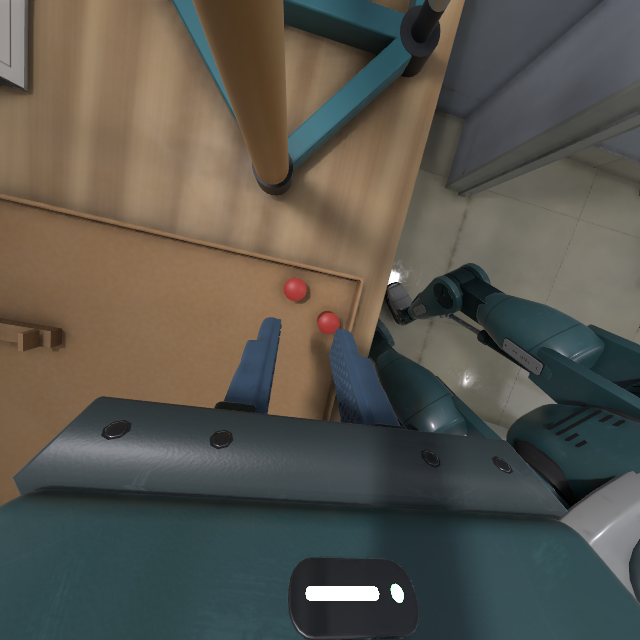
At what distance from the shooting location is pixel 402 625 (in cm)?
3.3

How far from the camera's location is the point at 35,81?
0.194 meters

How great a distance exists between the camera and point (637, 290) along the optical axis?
4.116 ft

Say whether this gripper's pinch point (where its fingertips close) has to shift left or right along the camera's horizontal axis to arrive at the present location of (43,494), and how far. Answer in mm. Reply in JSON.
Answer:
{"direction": "left", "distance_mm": 35}

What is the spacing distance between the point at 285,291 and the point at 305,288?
0.063ft

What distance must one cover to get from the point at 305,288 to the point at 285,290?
0.062 feet

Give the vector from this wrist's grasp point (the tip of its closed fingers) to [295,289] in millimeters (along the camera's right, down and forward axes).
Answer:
(-14, -40, 78)

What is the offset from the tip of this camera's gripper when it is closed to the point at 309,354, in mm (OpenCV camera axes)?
(-3, 26, 109)

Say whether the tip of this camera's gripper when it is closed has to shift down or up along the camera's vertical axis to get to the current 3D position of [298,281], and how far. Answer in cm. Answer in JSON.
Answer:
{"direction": "up", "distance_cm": 4.7}

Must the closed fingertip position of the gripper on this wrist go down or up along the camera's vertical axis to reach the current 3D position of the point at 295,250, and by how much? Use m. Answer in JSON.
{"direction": "up", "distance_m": 0.079}

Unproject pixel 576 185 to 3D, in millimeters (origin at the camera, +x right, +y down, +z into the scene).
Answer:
(1156, -606, 1106)

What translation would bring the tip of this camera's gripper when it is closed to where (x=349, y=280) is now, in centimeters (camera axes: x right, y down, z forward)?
(3.9, -5.1, 9.8)

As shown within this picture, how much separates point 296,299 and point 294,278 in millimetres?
20

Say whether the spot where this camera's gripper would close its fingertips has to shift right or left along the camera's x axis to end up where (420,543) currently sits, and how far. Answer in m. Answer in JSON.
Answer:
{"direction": "right", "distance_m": 0.026}

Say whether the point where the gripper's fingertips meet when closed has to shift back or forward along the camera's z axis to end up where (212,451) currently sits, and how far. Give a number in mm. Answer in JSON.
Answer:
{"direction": "back", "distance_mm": 101}

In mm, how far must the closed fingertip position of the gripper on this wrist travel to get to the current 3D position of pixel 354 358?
41

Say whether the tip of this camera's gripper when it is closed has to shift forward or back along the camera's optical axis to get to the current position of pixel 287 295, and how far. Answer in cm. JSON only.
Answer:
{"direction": "forward", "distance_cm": 8.0}

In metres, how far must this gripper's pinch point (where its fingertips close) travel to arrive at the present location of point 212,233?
0.152

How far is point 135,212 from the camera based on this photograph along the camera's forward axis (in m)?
0.220

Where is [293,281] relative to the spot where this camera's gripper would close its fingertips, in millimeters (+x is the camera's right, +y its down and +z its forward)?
(-16, -47, 77)
